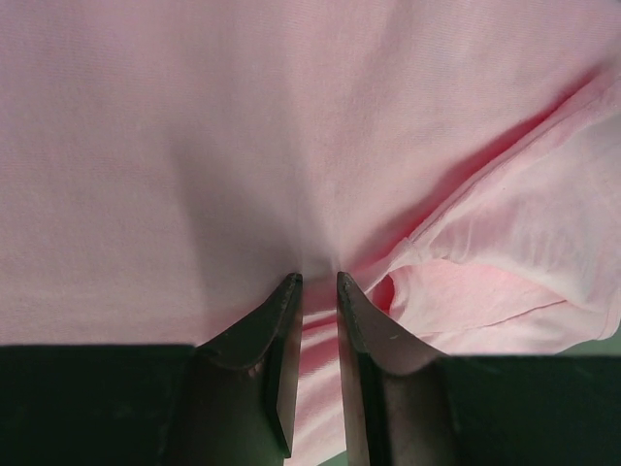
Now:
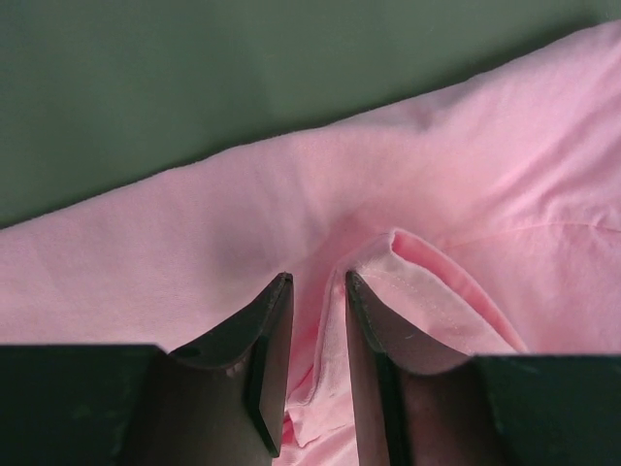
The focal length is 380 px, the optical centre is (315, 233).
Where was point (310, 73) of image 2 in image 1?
out of view
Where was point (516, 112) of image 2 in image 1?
out of view
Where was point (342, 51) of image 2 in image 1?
out of view
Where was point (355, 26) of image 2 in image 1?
out of view
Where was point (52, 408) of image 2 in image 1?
on the gripper
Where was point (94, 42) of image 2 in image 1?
out of view
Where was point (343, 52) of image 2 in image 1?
out of view
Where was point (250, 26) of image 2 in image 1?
out of view
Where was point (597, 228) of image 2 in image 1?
out of view
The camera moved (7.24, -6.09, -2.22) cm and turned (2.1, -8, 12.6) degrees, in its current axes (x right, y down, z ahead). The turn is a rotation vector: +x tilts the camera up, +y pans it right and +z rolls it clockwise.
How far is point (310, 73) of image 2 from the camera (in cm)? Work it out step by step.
Match in image 1: out of view, so can't triangulate
Depth by eye ≈ 14.7 cm
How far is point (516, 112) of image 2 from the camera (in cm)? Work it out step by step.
Match in image 1: out of view, so can't triangulate
Depth by eye ≈ 15.8 cm
